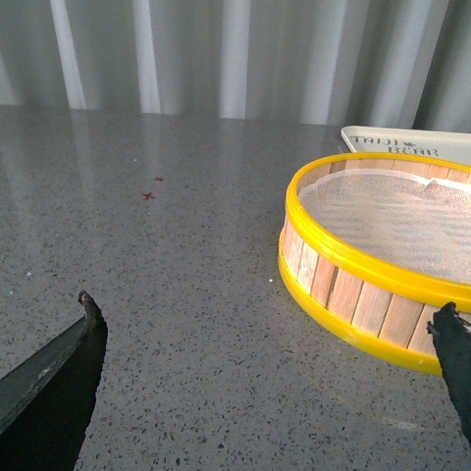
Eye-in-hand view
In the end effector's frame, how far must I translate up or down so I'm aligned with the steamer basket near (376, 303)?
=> 8.2 cm down
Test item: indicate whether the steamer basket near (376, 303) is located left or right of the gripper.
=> right
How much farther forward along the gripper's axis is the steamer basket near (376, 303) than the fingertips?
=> 10.9 cm
